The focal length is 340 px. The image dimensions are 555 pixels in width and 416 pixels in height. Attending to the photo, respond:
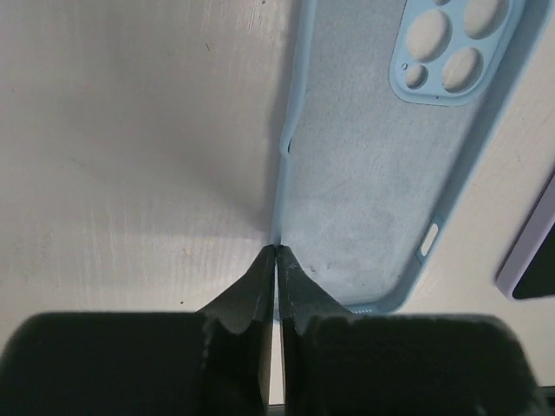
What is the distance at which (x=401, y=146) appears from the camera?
0.450ft

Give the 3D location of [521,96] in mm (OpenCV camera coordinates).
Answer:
(98, -47, 136)

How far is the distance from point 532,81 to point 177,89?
13.6cm

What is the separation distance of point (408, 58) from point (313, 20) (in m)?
0.037

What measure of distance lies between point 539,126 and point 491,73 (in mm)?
42

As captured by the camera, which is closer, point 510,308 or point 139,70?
point 139,70

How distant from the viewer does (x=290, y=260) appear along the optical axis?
12.2cm

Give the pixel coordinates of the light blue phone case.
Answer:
[364,191]

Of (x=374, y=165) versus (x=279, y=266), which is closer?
(x=279, y=266)

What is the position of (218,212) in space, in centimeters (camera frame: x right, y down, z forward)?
(-2.5, 0.0, 13.9)

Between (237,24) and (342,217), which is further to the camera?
(342,217)

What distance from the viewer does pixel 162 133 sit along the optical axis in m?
0.116

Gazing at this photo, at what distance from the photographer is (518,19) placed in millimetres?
117

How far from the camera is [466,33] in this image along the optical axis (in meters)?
0.117

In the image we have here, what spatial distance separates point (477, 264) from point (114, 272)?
19.0 centimetres

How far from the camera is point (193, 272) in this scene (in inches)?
6.07

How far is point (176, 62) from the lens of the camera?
10.5 cm

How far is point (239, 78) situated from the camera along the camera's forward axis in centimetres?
11.1
